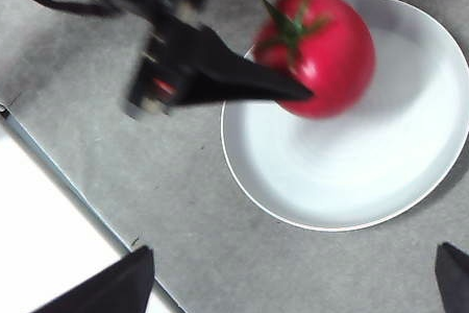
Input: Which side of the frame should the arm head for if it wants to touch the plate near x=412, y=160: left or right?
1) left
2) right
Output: 2
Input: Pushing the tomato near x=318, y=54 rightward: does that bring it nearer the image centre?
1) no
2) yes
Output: 1
